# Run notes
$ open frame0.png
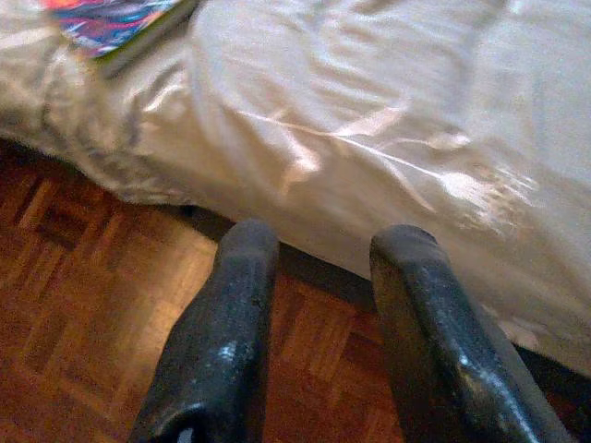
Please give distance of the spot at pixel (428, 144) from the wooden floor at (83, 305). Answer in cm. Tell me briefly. Straight line: 83.4 cm.
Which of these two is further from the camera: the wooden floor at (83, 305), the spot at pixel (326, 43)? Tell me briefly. The wooden floor at (83, 305), I'd say.
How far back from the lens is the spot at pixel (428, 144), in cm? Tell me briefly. 29.8 cm.
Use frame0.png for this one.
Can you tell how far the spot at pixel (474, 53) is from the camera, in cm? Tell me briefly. Maybe 31.4 cm.
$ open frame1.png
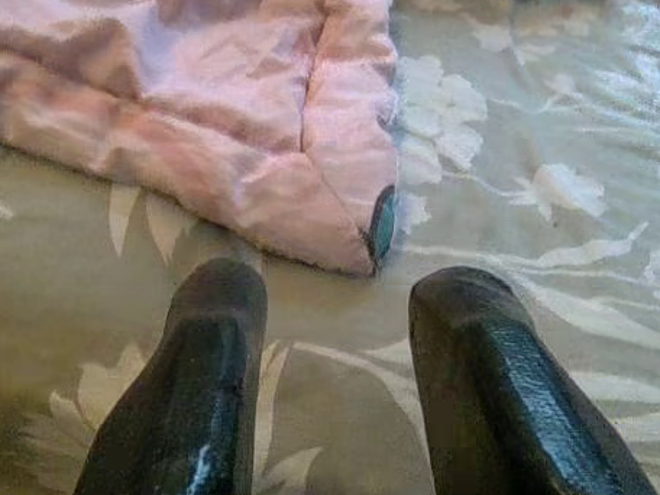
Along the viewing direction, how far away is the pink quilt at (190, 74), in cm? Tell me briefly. 29.2 cm.
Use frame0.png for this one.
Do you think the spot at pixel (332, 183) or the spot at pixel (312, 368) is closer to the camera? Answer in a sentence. That would be the spot at pixel (332, 183).
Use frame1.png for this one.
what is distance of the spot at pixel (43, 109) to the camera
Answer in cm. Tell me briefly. Depth: 26.3 cm.
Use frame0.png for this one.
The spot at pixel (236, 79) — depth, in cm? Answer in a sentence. Its depth is about 34.9 cm.
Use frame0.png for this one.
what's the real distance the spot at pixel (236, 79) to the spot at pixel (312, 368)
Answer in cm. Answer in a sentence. The distance is about 53.6 cm.
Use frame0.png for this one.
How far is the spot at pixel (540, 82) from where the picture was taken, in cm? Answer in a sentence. It's about 29.5 cm away.
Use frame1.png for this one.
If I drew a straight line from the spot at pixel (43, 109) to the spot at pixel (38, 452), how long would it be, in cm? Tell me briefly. Roughly 16.1 cm.
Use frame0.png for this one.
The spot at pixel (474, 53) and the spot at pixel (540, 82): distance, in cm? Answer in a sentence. That's roughly 5.8 cm.
